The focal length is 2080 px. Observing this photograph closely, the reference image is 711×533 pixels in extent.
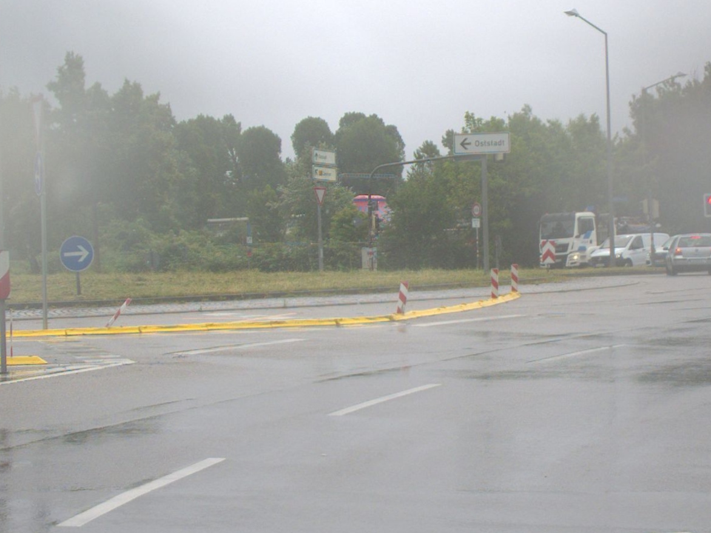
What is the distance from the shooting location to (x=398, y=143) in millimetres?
45795

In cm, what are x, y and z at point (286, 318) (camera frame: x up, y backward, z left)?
(-77, -3121, 105)

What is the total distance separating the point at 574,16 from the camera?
45.2 meters

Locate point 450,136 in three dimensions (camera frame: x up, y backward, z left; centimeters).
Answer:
(284, -4577, -209)

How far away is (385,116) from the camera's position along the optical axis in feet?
150

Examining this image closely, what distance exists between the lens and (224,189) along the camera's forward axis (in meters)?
35.4

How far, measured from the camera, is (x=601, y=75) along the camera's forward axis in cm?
4513

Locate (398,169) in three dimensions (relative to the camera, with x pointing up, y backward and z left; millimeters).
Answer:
(2125, -45702, -952)

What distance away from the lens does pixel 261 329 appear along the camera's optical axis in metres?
28.2

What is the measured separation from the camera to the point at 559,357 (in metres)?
45.4

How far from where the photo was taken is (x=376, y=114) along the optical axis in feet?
150

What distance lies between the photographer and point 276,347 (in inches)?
957
